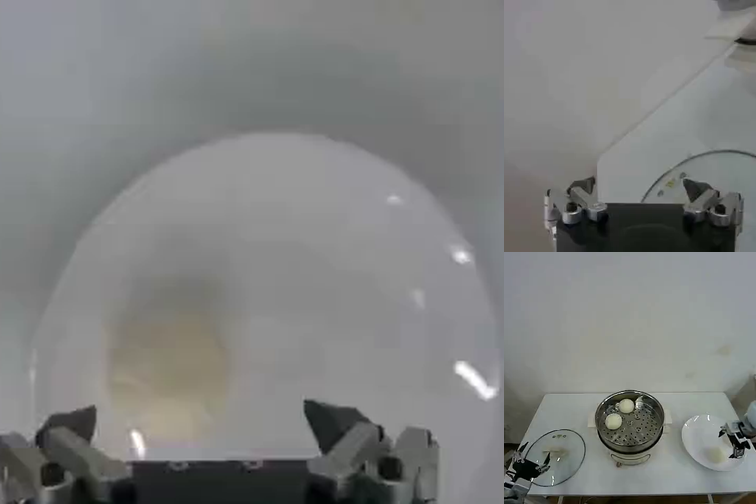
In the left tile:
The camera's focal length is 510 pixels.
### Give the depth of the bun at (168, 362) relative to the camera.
Along the camera's viewing axis, the bun at (168, 362) is 32.4 centimeters out.

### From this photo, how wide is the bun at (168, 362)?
A grasp on the bun at (168, 362) requires a jaw opening of about 7.6 centimeters.

